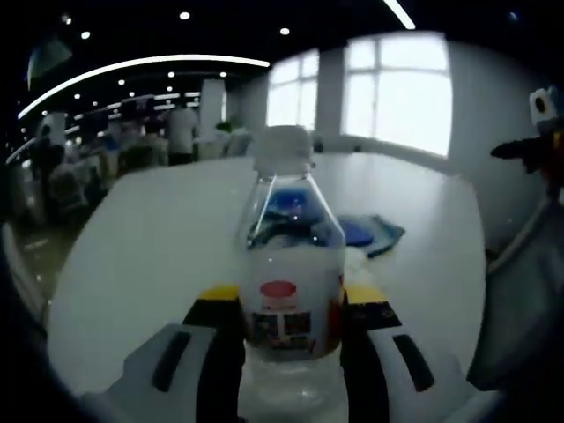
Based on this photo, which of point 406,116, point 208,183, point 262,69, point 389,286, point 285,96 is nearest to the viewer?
point 389,286

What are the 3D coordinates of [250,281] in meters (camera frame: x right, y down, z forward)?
(-0.016, 0.031, 0.072)

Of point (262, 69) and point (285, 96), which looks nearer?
point (285, 96)

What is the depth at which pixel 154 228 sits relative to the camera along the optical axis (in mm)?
302

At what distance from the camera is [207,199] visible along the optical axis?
45.3 centimetres

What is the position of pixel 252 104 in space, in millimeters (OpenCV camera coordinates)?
(-1070, -3000, 4849)

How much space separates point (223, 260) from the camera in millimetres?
253

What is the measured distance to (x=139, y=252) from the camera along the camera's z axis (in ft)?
0.762

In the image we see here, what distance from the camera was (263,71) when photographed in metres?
4.107

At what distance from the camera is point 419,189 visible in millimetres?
693

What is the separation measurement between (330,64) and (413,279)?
362.0 centimetres

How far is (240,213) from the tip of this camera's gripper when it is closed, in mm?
289

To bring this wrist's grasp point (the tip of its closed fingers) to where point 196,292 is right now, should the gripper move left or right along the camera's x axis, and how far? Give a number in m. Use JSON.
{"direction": "left", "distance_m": 0.109}

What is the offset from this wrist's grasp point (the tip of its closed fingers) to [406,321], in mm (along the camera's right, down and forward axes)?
(141, 84, 32)

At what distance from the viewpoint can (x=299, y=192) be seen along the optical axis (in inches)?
3.22

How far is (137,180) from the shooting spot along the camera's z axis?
1.940ft

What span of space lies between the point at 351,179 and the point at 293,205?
2.295 ft

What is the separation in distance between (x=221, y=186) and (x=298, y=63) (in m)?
4.026

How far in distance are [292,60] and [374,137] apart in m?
2.697

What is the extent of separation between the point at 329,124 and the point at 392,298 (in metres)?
3.282

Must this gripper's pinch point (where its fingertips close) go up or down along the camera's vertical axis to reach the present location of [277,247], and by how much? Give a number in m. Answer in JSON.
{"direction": "up", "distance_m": 0.035}

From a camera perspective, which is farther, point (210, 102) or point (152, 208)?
point (210, 102)

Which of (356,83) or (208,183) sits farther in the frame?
(356,83)

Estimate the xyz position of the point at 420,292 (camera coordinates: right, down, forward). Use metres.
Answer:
(0.186, 0.121, 0.195)

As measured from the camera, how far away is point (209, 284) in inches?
8.13

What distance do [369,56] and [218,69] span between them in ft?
13.365

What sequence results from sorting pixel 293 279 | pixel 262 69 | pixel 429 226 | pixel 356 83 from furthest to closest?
pixel 262 69 → pixel 356 83 → pixel 429 226 → pixel 293 279
